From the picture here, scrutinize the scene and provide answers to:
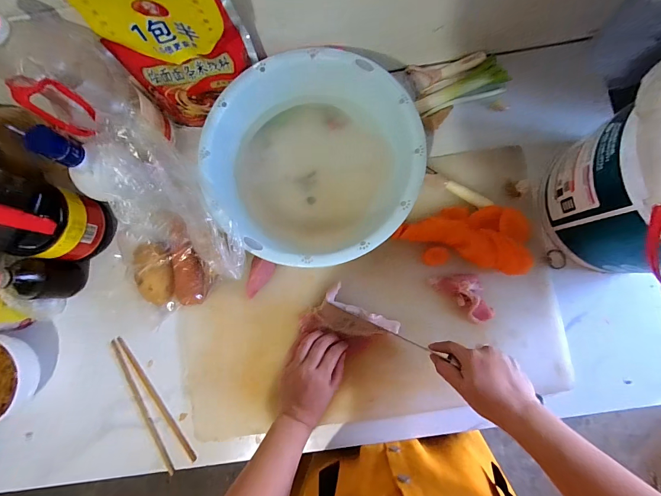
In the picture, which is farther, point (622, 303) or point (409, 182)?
point (622, 303)

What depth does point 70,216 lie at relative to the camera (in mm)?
493

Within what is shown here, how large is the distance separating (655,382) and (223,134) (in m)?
0.759

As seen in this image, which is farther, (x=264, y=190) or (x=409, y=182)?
(x=264, y=190)

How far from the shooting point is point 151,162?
1.356ft

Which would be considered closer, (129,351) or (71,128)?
(71,128)

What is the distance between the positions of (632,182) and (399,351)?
368 millimetres

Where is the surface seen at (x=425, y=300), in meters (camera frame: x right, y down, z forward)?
(0.154, 0.085, 0.541)

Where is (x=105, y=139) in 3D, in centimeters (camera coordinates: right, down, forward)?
(-27.6, -13.2, 40.6)

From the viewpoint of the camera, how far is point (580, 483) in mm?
317

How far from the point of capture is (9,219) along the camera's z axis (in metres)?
0.428

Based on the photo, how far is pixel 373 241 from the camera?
1.468 feet

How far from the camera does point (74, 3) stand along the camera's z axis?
0.380m

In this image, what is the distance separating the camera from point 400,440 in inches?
20.50

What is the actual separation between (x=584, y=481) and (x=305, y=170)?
521mm

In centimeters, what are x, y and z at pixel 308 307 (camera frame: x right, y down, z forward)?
(-3.7, 9.7, 54.3)

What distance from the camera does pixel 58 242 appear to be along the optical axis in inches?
19.13

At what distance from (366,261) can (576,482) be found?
0.353 meters

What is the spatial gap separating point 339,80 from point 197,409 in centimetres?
57.4

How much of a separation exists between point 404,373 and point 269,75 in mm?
511

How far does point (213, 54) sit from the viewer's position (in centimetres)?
47.5
